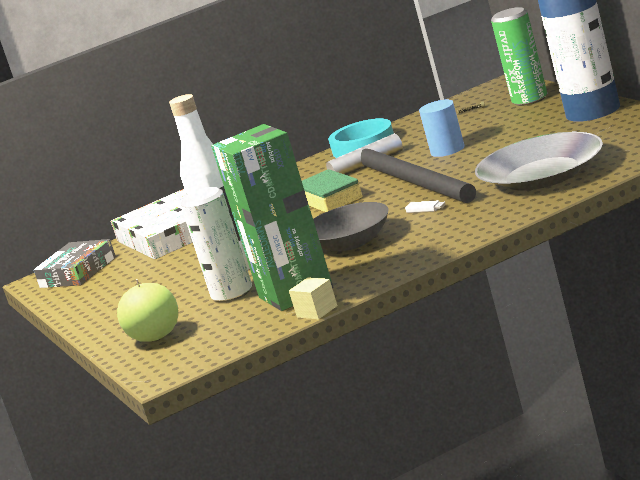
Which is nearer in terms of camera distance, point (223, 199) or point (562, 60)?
point (223, 199)

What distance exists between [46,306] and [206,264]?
29.3 centimetres

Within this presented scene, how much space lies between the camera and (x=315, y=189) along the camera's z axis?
234.6 cm

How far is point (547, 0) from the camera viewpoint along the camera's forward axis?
7.674 ft

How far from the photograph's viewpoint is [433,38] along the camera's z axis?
19.383 ft

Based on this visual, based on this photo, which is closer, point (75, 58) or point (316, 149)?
point (75, 58)

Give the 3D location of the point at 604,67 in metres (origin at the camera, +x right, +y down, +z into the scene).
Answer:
(0.385, -0.233, 2.370)

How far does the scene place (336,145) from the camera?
2.53 metres

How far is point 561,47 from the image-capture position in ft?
7.74

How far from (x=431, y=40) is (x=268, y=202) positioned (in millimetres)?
3949

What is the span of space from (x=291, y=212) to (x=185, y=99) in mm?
228

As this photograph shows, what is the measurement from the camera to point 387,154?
8.111ft

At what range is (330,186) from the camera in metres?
2.34

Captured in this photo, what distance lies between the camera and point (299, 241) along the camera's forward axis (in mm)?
2044

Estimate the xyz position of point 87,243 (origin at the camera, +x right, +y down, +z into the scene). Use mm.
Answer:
(-319, 5, 2403)

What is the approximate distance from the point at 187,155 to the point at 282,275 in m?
0.23

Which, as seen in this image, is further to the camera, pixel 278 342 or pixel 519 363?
pixel 519 363
